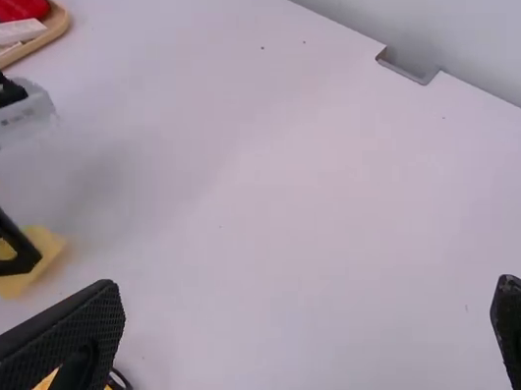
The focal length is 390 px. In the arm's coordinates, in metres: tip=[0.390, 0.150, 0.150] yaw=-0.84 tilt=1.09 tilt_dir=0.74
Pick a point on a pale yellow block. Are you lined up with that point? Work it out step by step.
Pale yellow block: at (10, 287)
Where the gripper would land if lowered straight down: (314, 387)
Offset right in the image ≈ -0.218 m
Offset up in the image ≈ 0.061 m
Image right, in the arm's axes = (cos(yaw), sin(yaw)) = (cos(-0.84), sin(-0.84)) = (0.667, -0.745)
Image up, in the arm's axes = (-sin(yaw), cos(yaw)) = (0.745, 0.667)
Move = offset right × image right + offset up × image up = -0.218 × (0.667, -0.745) + 0.061 × (0.745, 0.667) = (-0.100, 0.203) m
Goal = tip + move = (0.390, 0.150) + (-0.100, 0.203) = (0.290, 0.353) m
Distance to move = √((-0.100)² + 0.203²) = 0.226 m
Lined up (within 0.02 m)? 0.226 ≥ 0.02, so no
